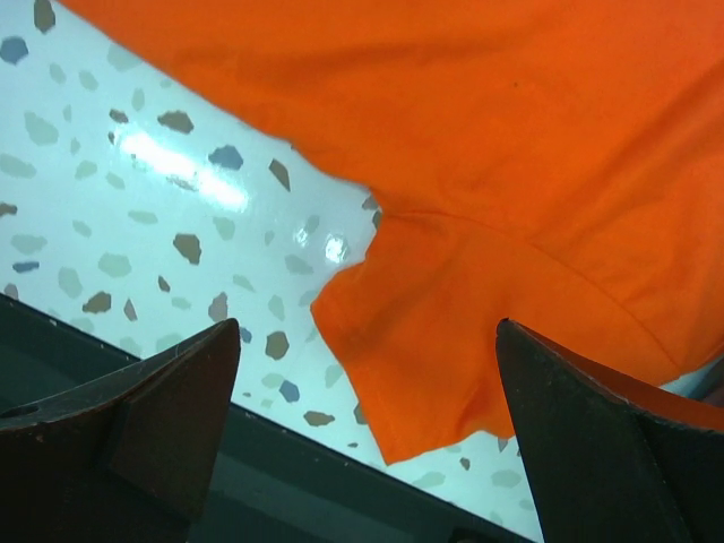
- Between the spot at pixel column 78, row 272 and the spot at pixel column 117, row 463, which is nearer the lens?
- The spot at pixel column 117, row 463
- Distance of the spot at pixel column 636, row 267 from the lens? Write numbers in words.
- Ten inches
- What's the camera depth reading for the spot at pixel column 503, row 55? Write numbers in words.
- Nine inches
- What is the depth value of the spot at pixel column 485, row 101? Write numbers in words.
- Nine inches
